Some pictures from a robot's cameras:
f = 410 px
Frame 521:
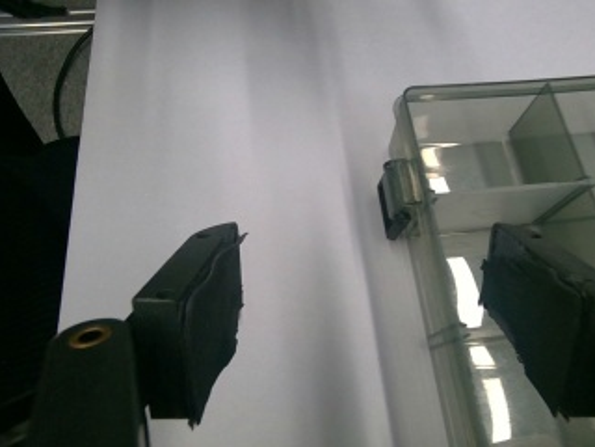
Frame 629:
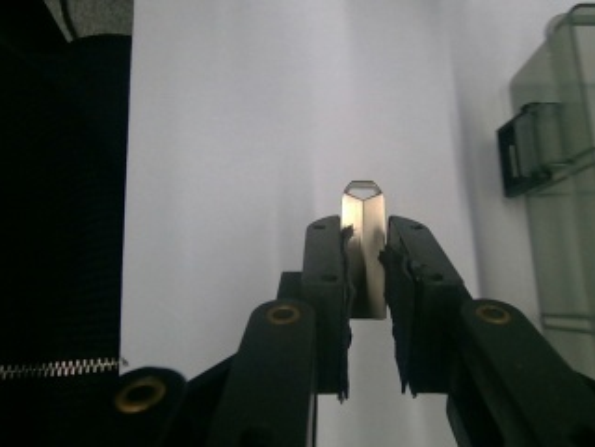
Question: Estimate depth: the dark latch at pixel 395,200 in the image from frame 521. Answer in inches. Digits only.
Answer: 6.2

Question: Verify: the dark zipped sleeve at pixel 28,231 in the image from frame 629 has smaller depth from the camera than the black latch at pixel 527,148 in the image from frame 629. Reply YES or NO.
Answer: NO

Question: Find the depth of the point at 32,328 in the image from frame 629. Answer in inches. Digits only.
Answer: 6.6

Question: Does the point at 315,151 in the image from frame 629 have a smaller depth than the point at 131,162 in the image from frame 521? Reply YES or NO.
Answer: YES

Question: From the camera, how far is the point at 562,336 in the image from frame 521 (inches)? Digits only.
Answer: 2.6

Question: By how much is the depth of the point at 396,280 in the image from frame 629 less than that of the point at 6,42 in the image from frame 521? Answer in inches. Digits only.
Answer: 39.8

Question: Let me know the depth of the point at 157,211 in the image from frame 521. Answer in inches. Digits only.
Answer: 7.4

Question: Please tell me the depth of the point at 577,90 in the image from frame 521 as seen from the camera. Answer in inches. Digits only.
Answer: 6.4

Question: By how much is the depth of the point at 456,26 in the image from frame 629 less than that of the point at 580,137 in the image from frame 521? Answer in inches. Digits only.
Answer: 1.2

